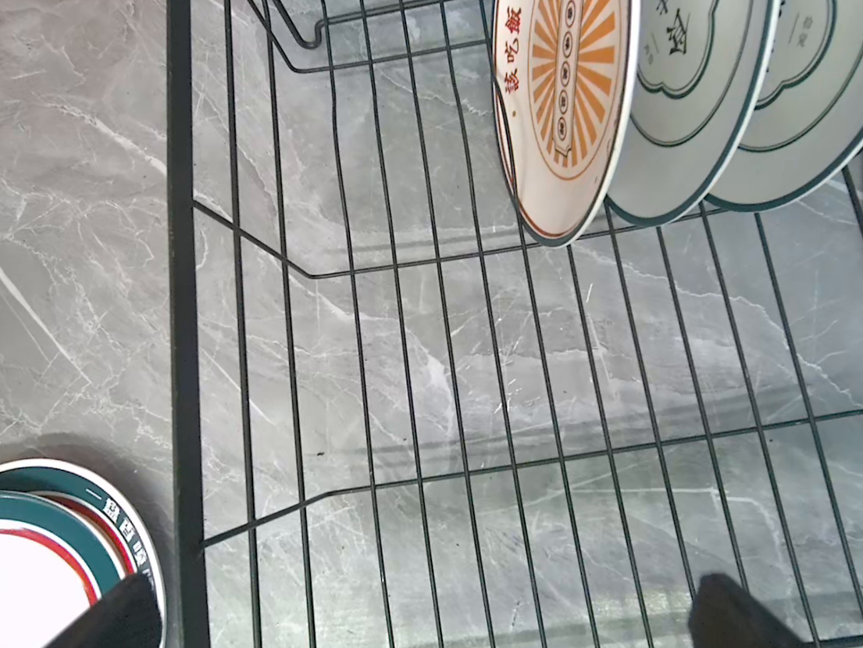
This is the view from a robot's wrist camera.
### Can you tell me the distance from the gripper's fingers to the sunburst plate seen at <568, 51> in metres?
Estimated at 0.226 m.

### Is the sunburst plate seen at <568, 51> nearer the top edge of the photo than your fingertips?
Yes.

